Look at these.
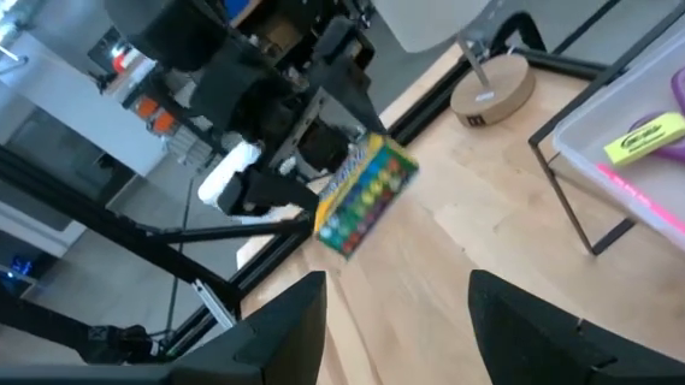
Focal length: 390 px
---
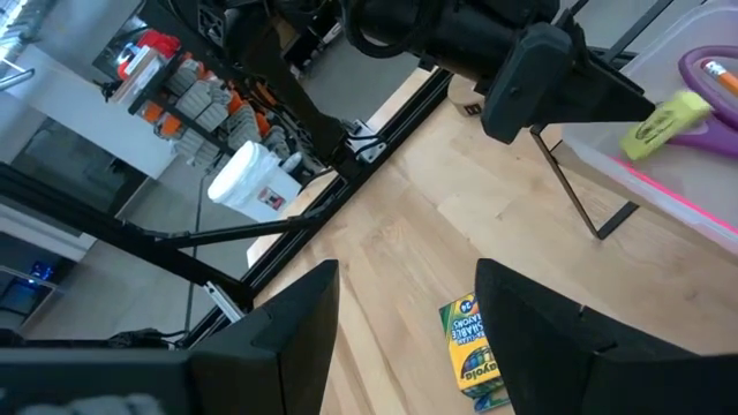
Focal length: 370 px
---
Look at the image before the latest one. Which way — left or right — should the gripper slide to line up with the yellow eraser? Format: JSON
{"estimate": "right"}
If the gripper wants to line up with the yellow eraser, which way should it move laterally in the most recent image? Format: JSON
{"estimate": "right"}
